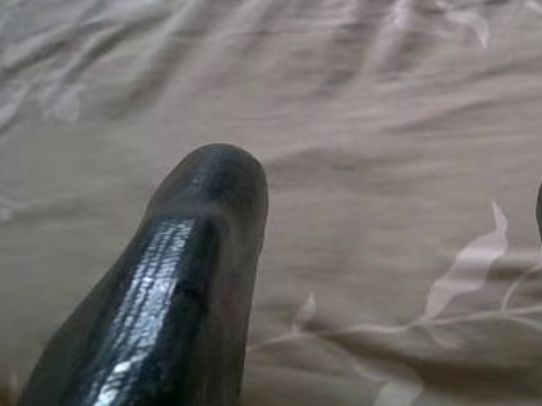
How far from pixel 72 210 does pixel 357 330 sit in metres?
0.190

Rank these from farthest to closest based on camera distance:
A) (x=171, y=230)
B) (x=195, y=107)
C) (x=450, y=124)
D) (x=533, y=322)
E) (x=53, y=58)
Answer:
(x=53, y=58) → (x=195, y=107) → (x=450, y=124) → (x=533, y=322) → (x=171, y=230)

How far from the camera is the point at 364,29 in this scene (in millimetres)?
402

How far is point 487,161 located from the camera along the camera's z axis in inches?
13.05

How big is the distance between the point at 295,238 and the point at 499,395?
0.420 ft

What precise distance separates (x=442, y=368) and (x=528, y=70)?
177mm

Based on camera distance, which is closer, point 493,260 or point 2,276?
point 493,260

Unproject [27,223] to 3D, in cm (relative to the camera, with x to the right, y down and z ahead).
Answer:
(-14.3, 1.2, 40.5)

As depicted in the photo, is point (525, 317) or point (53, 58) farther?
point (53, 58)

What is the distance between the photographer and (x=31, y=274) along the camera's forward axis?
38.6cm

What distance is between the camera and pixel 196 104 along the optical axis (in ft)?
1.355

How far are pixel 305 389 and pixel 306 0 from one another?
25.4 cm

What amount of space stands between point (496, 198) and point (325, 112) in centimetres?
11.5

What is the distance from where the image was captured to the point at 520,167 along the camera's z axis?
323 millimetres

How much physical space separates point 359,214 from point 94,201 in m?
0.162

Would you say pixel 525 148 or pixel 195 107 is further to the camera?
pixel 195 107

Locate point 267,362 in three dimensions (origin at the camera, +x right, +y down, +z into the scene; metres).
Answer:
(-0.001, 0.078, 0.324)

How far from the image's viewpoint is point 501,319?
0.293 meters

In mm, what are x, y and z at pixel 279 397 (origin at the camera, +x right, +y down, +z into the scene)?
(6, 94, 321)

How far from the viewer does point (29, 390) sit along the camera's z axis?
0.066m

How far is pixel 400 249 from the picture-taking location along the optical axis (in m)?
0.324

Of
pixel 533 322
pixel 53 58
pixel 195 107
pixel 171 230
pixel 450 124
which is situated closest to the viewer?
pixel 171 230

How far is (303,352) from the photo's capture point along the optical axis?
0.320m
